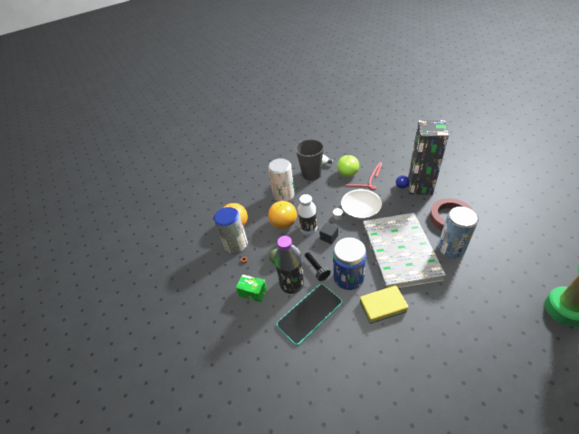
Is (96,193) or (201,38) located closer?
(96,193)

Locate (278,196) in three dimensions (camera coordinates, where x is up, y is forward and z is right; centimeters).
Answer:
(6.1, 107.1, -3.4)

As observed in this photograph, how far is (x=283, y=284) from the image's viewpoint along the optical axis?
2.777 feet

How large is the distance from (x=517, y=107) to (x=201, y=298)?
1.285 m

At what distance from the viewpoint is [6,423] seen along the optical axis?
2.398ft

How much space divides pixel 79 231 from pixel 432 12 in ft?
6.872

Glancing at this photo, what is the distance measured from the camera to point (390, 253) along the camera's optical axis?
0.892 metres

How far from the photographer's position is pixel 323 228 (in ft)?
3.126

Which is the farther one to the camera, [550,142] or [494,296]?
[550,142]

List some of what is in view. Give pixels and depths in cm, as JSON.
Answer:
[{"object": "box", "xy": [427, 156], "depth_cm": 95.0}, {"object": "bowl", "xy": [361, 203], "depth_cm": 104.6}, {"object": "book", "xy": [402, 251], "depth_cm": 89.2}, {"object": "cup", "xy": [310, 162], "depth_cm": 107.6}]

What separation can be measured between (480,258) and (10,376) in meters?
1.132

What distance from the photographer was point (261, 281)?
853mm

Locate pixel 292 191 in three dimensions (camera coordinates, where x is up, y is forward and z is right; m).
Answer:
(0.078, 1.076, 0.010)

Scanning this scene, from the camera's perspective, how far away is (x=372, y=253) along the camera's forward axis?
0.926m

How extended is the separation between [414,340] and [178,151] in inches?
40.31

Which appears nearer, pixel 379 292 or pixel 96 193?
pixel 379 292

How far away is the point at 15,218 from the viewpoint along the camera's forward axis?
116.6 cm

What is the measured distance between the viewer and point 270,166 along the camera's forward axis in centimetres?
101.9
